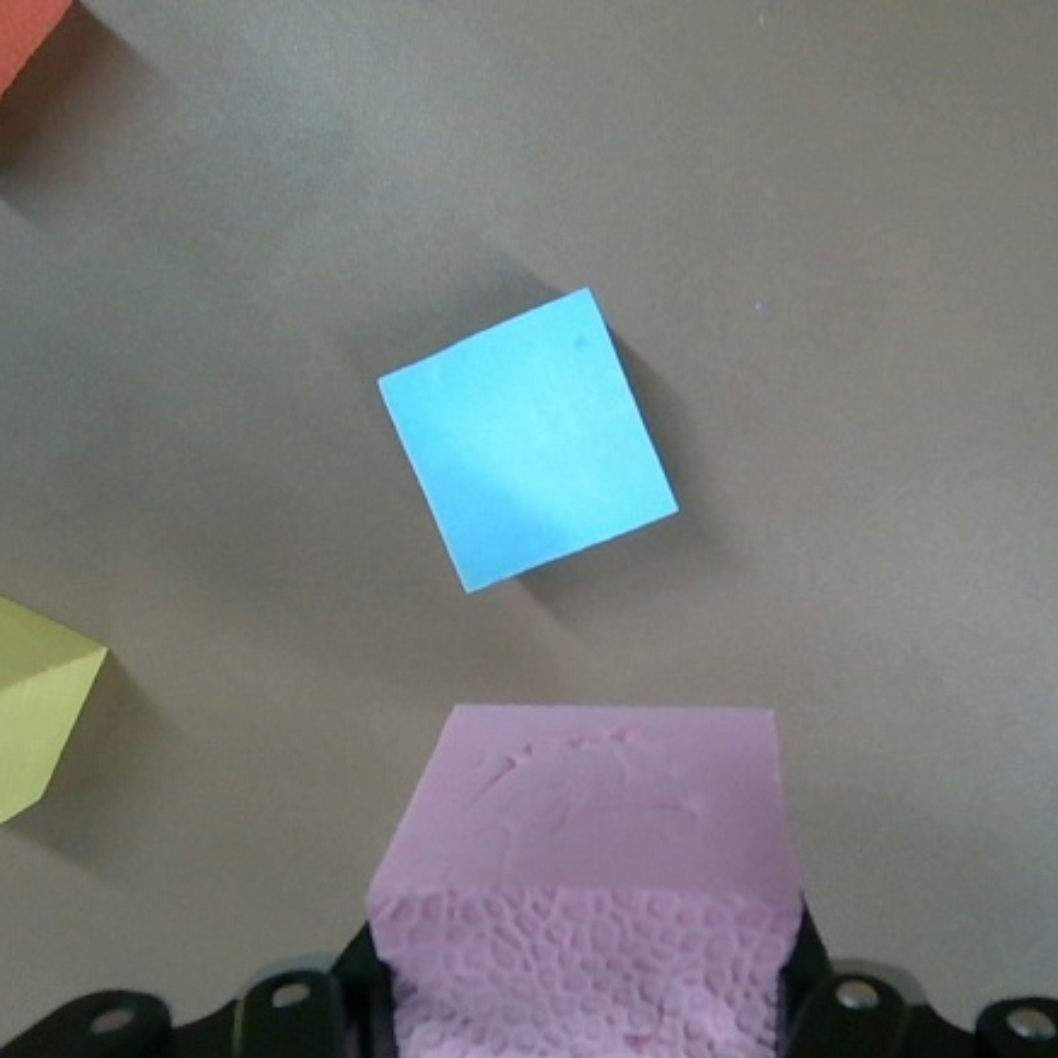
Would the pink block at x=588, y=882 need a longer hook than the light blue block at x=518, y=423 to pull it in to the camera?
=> No.
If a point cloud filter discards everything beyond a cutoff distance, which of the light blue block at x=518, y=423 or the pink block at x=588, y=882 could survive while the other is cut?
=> The pink block.
